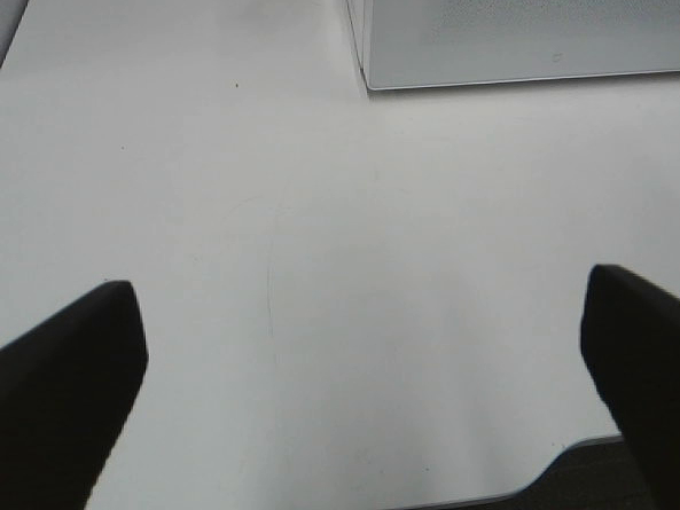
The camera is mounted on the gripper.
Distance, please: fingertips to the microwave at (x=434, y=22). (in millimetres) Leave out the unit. 412
